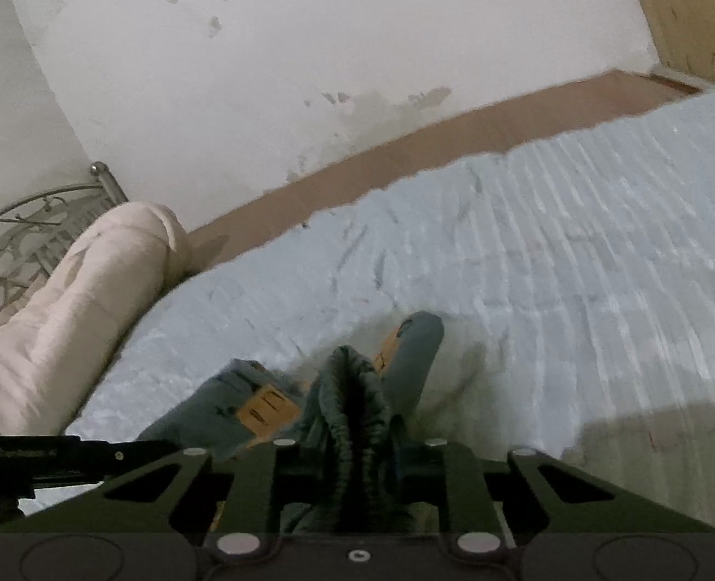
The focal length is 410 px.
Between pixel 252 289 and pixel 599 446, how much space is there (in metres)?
0.493

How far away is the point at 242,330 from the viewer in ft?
1.530

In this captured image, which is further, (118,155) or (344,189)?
(118,155)

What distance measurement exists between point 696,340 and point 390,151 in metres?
1.078

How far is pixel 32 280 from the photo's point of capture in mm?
1264

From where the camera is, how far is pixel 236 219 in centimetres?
141.2

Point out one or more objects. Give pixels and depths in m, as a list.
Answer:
- rolled cream blanket (64, 323): 0.596 m
- stained white wall (300, 49): 1.213 m

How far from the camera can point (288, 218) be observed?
1034 mm

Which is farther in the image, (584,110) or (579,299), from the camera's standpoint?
(584,110)

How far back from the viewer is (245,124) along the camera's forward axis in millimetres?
1422

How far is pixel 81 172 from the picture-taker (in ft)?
5.168

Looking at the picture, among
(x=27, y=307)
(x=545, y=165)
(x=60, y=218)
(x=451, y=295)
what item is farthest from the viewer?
(x=60, y=218)

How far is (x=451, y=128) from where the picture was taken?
105.7 cm

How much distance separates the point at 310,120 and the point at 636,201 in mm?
1267

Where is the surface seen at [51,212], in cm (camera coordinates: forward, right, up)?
(139.1, -131.4, 36.8)

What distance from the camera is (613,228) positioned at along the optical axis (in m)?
0.280

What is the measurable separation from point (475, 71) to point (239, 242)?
35.24 inches

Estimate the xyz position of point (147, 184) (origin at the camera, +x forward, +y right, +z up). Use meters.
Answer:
(1.680, -0.966, 0.505)
